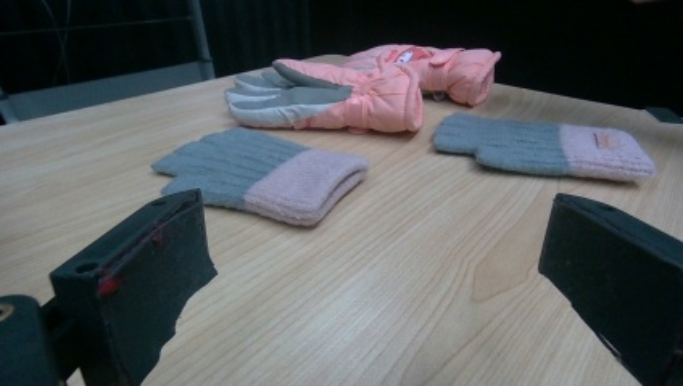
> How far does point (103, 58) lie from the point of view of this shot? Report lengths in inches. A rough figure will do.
49 inches
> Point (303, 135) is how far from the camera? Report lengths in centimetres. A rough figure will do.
33 centimetres
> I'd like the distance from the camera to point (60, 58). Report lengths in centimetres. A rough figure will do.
118 centimetres
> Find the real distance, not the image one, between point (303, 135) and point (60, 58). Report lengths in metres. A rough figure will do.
1.31 metres
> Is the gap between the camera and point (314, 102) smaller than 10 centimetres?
no
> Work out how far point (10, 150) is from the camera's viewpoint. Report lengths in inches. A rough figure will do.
12 inches
